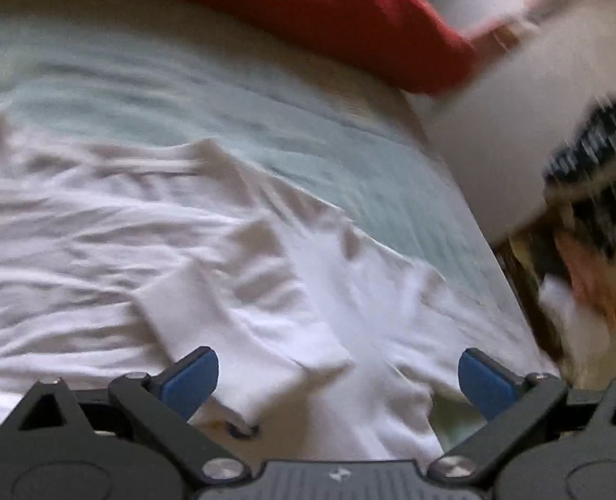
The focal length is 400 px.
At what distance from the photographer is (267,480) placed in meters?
0.058

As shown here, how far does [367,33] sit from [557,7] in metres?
1.361

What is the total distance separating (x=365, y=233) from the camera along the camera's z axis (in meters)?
0.323

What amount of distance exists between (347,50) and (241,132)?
13.24 inches

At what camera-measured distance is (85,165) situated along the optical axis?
19.0cm

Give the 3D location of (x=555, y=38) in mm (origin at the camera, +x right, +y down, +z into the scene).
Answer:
(995, -888, 1224)

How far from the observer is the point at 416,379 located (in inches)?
10.16

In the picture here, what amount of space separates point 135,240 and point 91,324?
52mm

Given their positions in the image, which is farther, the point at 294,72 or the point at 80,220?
the point at 294,72

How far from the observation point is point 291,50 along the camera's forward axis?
446mm

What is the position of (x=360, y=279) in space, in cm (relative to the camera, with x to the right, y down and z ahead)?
(3.8, 2.1, 28.6)

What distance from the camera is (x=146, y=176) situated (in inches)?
8.39

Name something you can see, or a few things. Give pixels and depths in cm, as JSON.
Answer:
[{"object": "slipper", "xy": [609, 177], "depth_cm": 78.3}]

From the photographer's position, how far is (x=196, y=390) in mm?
115

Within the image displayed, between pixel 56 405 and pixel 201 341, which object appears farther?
pixel 201 341

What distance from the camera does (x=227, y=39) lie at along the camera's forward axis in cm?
36.6

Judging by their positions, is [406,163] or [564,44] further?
[564,44]

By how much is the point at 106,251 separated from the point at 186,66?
19.7 cm
